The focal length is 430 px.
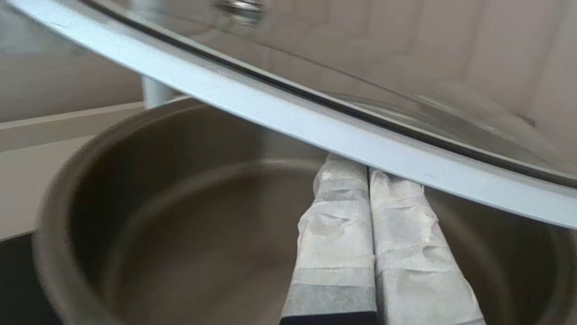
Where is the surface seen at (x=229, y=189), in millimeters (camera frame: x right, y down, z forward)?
(-51, 24, 388)

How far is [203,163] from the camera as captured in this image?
37.7 centimetres

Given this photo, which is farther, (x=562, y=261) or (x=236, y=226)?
(x=236, y=226)

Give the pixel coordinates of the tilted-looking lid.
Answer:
[315,119]

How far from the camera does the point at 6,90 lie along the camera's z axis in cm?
53.2

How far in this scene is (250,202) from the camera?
387 mm

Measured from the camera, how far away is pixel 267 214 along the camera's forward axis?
0.382 metres

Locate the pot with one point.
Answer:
(170,245)

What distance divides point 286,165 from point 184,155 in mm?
99

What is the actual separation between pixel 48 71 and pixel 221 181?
308 millimetres

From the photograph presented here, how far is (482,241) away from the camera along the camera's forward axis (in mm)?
310

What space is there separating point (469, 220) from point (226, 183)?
8.23 inches

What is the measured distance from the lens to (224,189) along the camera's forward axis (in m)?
0.386

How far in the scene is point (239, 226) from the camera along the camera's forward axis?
14.37 inches

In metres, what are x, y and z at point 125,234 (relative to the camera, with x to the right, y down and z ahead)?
(-0.114, 0.051, 0.314)

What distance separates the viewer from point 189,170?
1.212ft

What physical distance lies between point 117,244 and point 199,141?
0.105 m
